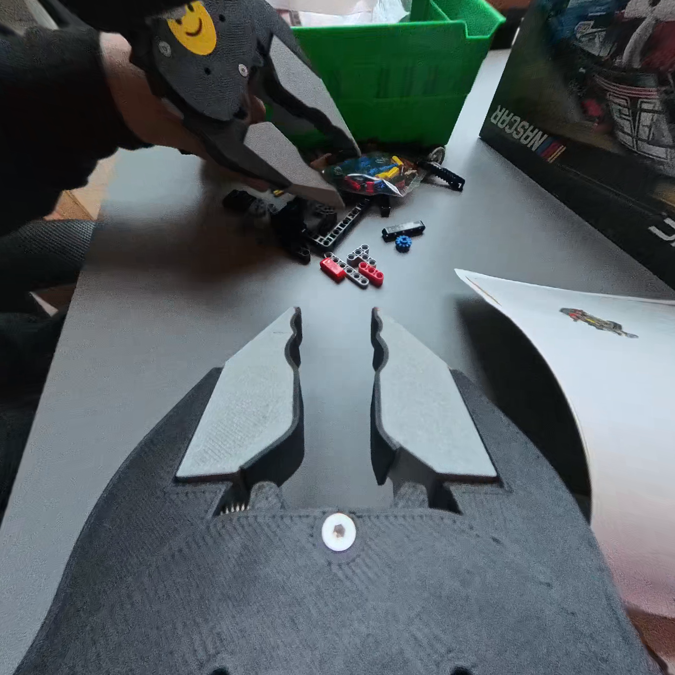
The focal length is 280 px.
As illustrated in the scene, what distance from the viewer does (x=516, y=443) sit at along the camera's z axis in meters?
0.070

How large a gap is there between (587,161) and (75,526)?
1.475ft

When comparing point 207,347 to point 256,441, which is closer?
point 256,441

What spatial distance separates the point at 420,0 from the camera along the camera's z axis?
356 millimetres

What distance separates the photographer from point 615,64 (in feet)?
0.701

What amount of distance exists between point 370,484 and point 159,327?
0.181m

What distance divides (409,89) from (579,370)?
0.983 feet

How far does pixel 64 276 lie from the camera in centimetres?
28.2

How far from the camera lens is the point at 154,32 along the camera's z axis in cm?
14.2

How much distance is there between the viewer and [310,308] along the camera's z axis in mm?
217

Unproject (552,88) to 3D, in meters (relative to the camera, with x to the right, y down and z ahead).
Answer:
(0.193, -0.224, 0.254)

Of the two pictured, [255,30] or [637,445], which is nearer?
[637,445]

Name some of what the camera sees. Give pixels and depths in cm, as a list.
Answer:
- yellow smiley sticker (191, 27): 15.1 cm
- instruction booklet (602, 365): 11.4 cm
- dark set box (584, 109): 24.0 cm

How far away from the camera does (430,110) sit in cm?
29.2

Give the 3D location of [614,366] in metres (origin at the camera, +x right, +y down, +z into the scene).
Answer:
(0.111, 0.012, 0.114)

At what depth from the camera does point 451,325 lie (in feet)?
0.688

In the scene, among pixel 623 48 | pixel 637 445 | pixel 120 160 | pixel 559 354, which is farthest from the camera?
pixel 120 160

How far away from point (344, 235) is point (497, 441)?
0.718ft
